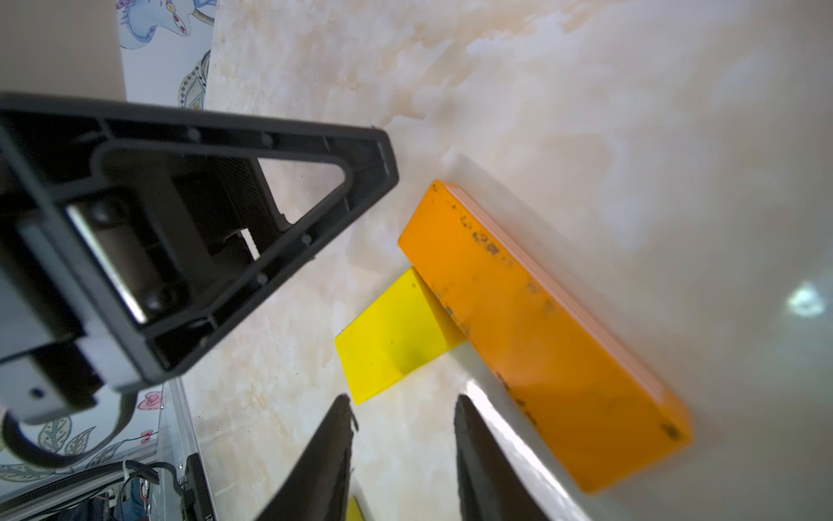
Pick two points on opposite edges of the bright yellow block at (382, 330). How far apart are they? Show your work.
True span ≈ 3.0 cm
Edges: (367, 308), (411, 371)
Span in pixels = √((411 - 367)² + (371 - 308)²) = 77 px
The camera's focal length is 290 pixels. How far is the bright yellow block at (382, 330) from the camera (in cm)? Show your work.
Distance from the camera = focal length · true span / span in pixels = 290 · 3.0 / 77 = 11.3 cm
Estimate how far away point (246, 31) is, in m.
0.256
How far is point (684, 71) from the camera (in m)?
0.069
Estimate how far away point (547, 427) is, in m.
0.075
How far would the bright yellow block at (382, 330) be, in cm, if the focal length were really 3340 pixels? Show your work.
Distance from the camera = focal length · true span / span in pixels = 3340 · 3.0 / 77 = 130.1 cm
